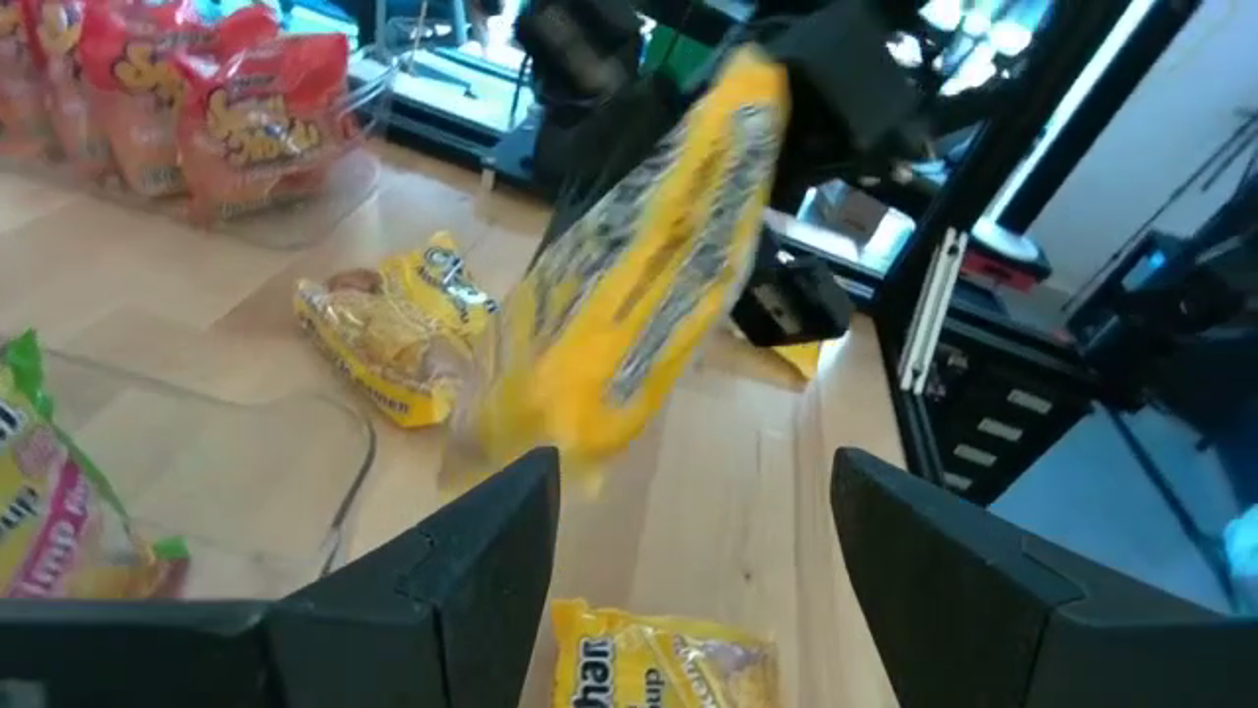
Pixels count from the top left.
Operator: Suppose a toss meant for the red Maruchan packet at pixel (268, 130) hit the crinkly yellow Maruchan ramen packet at pixel (614, 307) instead. Did it go wide to the left or right of the target, as seen by the camera?
Robot: Right
Operator: Would pulling the red Maruchan packet at pixel (268, 130) to the left bring it closer to the centre of the photo?
Robot: No
Operator: Flicking between left and right images of a stereo camera here, which would appear to jump more: the crinkly yellow Maruchan ramen packet at pixel (614, 307) or the red Maruchan packet at pixel (268, 130)?
Robot: The crinkly yellow Maruchan ramen packet
